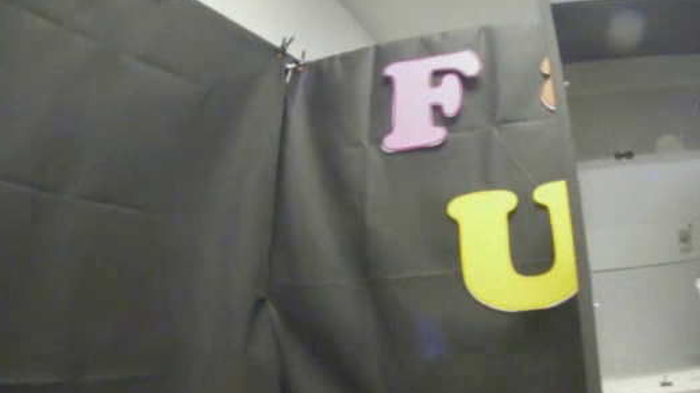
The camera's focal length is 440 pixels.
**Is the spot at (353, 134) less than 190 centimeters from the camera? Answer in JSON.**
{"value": true}

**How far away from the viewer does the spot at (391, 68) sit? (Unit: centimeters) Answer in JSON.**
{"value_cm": 135.2}

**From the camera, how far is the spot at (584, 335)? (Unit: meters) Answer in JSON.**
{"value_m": 0.387}

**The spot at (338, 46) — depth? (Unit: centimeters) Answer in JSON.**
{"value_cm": 273.4}

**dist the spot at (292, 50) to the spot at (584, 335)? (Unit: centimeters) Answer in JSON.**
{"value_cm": 152.1}

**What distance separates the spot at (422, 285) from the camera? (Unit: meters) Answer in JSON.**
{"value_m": 1.060}

